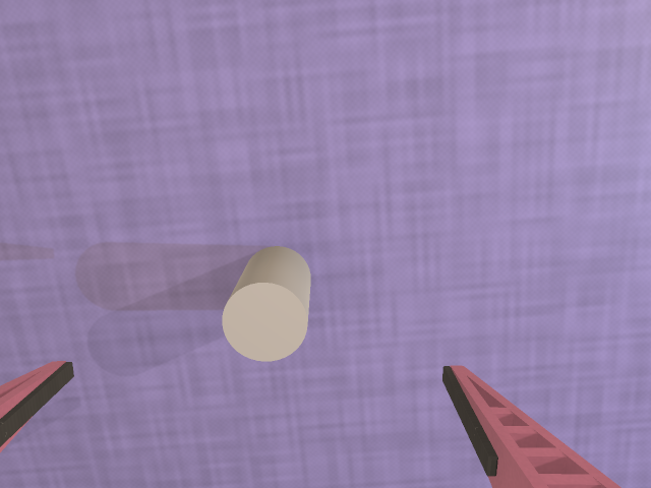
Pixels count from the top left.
**Let me know the depth of the cylinder at (269, 305).**
18.0 cm

**Tell me the distance from the camera to point (211, 353).**
24.4 cm

**Is point (606, 142) less than 9 cm away from where the picture was taken? Yes or no?**
no

**Give me the range from the camera to point (359, 466).**
26.2 cm

**Find the depth of point (264, 239).**
22.8 cm

